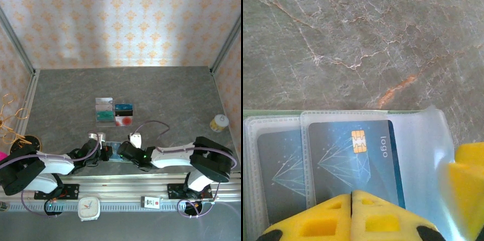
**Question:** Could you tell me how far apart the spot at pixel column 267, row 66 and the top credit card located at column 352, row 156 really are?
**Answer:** 6.0 cm

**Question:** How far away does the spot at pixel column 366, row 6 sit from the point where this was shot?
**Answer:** 15.8 cm

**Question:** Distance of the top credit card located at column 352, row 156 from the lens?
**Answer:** 10.4 cm

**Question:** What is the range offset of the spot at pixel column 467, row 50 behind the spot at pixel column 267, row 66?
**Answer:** 15.9 cm

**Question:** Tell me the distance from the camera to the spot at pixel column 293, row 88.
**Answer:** 10.7 cm

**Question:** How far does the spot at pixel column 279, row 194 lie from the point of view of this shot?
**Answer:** 8.2 cm

